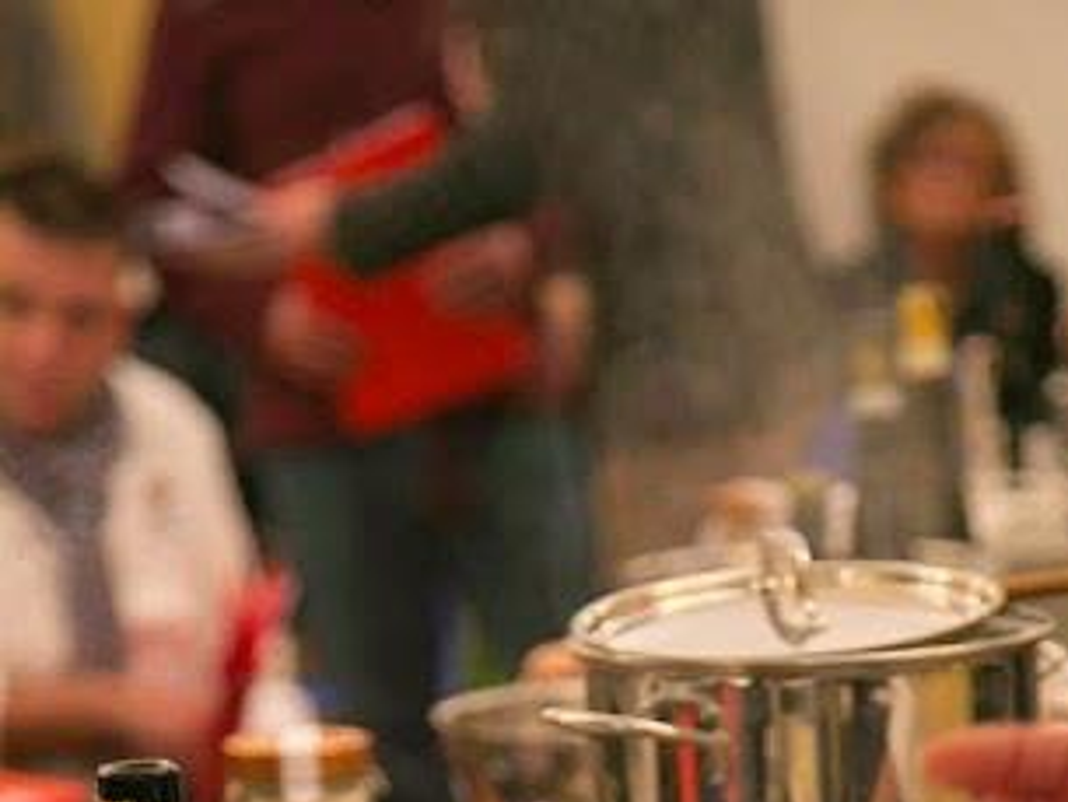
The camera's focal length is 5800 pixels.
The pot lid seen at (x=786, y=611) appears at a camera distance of 277 cm.
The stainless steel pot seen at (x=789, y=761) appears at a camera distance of 272 cm.
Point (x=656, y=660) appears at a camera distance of 272 cm.
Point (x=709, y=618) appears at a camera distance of 281 cm.
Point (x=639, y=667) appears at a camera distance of 273 cm.
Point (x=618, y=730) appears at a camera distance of 273 cm.
